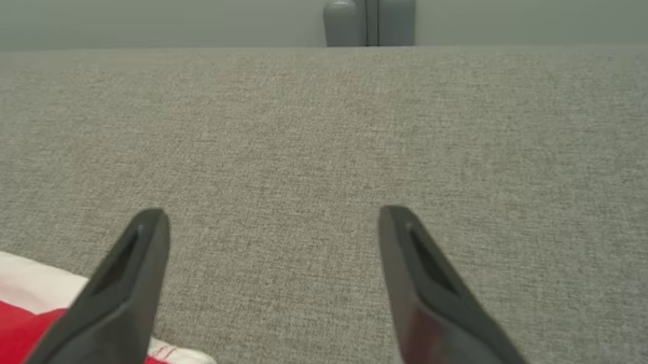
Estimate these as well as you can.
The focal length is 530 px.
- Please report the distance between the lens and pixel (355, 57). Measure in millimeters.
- around 302 mm
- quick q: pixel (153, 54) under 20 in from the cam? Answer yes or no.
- yes
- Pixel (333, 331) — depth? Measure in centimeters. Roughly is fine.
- around 19 cm
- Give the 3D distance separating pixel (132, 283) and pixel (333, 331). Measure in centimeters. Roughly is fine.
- around 12 cm
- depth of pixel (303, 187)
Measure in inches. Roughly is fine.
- around 9 in
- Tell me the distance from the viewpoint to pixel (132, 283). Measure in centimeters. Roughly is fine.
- around 8 cm
